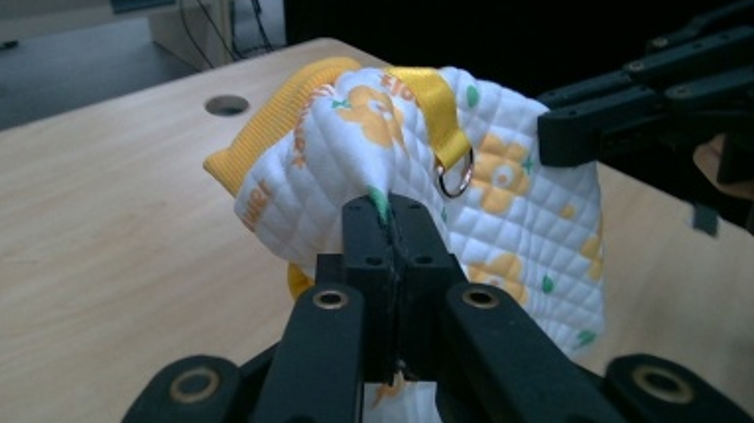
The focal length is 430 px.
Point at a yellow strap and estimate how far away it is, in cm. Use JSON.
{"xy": [430, 89], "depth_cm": 15.5}
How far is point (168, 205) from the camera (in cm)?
35.4
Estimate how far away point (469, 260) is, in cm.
16.9
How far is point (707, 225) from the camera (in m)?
0.402
